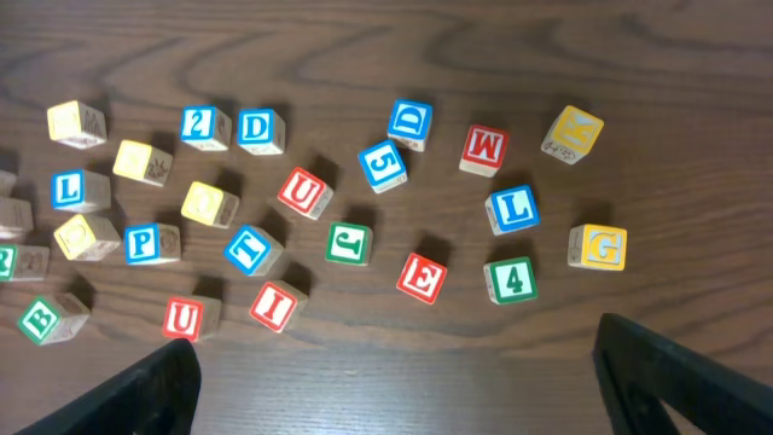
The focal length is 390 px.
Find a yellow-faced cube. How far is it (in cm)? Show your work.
Pixel: (143, 162)
Endpoints: (138, 180), (148, 145)
Apparent size = sqrt((148 - 138)**2 + (180 - 145)**2) = 36 px
True size ~ 3.1 cm
Distance = focal length * true size / apparent size = 390 * 3.1 / 36 = 33.6 cm
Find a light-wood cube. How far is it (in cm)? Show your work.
Pixel: (76, 120)
Endpoints: (73, 100), (79, 147)
Apparent size = sqrt((79 - 73)**2 + (147 - 100)**2) = 47 px
True size ~ 4.2 cm
Distance = focal length * true size / apparent size = 390 * 4.2 / 47 = 34.9 cm
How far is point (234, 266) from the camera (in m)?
0.341
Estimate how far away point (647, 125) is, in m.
0.321
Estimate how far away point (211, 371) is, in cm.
33.1
